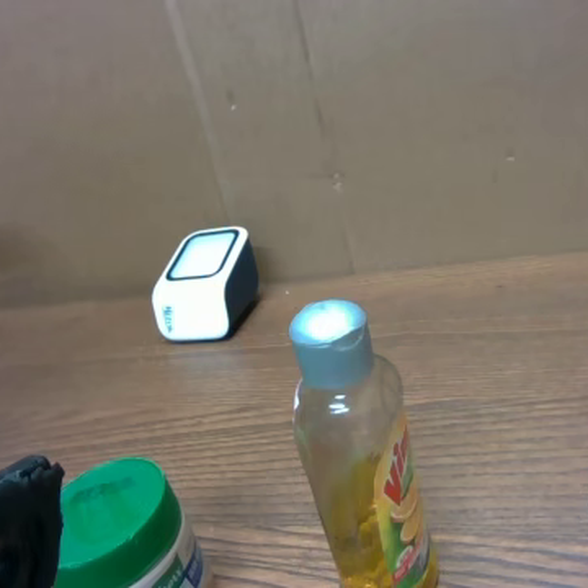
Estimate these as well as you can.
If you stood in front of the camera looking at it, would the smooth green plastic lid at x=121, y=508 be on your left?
no
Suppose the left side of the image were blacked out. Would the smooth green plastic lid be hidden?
yes
